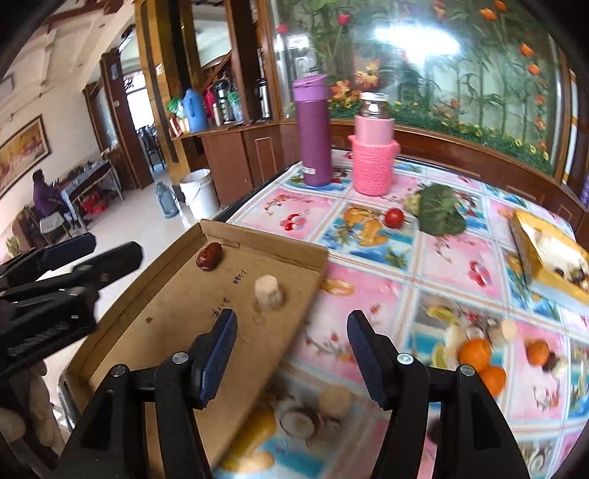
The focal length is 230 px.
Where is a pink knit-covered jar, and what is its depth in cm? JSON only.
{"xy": [372, 155], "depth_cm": 33.4}
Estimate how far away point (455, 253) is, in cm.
26.1
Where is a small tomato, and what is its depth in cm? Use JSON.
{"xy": [395, 217], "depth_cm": 30.3}
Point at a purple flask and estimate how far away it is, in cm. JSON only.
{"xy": [313, 133], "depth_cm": 37.2}
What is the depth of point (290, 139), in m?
1.306
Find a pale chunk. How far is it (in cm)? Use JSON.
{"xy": [269, 293], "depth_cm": 21.6}
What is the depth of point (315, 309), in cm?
23.4
